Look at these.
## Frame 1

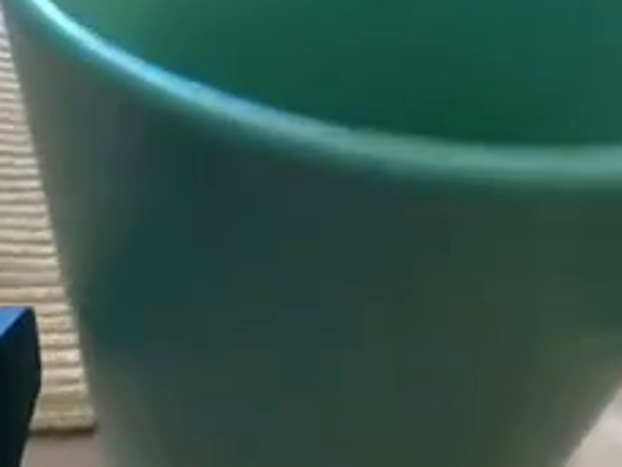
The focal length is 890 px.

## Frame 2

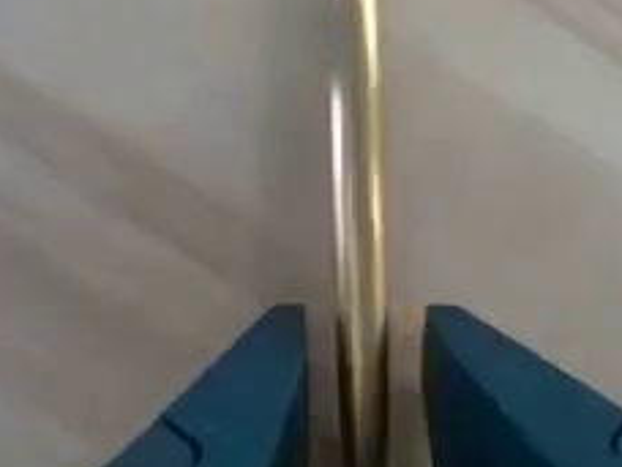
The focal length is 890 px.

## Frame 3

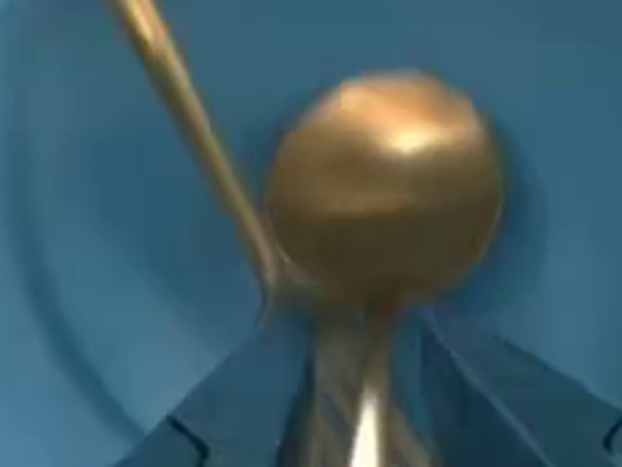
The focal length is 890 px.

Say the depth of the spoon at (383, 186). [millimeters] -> Estimated at 169 mm.
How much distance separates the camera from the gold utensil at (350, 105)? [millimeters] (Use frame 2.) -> The camera is 127 mm from the gold utensil at (350, 105).
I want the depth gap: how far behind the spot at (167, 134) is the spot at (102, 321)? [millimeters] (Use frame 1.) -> The gap is 29 mm.
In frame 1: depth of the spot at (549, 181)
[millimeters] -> The camera is 63 mm from the spot at (549, 181).
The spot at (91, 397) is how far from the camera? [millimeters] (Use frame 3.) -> The spot at (91, 397) sits about 164 mm away.
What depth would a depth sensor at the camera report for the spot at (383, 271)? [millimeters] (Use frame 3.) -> It's about 172 mm away.
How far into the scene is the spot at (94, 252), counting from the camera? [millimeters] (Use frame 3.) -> About 168 mm.
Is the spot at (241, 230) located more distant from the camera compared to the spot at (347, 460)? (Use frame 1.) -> No
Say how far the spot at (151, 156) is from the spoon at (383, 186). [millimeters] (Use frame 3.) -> Roughly 45 mm in a straight line.
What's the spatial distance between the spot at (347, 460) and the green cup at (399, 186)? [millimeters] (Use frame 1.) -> About 40 mm.
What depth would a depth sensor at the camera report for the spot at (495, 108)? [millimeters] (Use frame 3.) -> It's roughly 168 mm from the lens.
